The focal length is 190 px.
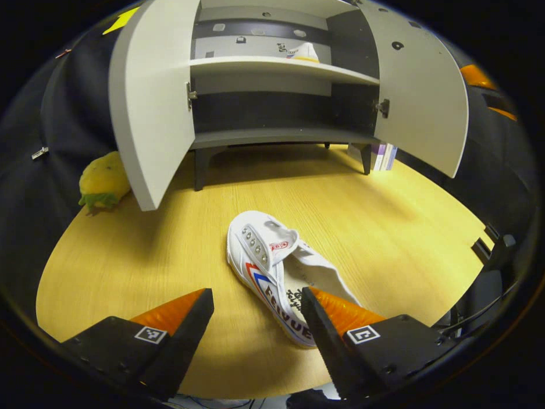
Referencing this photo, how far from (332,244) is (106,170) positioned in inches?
19.66

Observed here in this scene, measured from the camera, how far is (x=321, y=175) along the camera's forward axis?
473 millimetres

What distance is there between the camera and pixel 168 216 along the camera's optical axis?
316mm

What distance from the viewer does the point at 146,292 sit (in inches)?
7.12

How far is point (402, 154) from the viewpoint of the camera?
55.7 cm

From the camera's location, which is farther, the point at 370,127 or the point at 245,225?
the point at 370,127

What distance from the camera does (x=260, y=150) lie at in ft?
1.994

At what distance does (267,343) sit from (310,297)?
0.098 meters

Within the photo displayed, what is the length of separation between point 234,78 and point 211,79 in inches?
2.87

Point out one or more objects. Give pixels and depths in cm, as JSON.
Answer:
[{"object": "yellow plush toy", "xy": [103, 182], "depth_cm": 28.2}, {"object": "white shoe", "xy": [281, 273], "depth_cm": 18.7}, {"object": "table", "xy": [385, 227], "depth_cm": 31.6}]

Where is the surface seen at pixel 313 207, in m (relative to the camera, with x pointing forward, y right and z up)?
(0.359, 0.081, -0.008)

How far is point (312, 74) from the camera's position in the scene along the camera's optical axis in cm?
37.7

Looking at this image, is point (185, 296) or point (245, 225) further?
point (245, 225)

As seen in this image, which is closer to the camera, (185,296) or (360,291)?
(185,296)

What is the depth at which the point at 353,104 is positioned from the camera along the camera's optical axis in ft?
1.498

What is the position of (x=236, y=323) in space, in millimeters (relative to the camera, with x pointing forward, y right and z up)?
(169, -38, -155)

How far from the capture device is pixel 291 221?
1.061 ft

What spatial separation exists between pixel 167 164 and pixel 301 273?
0.215 metres
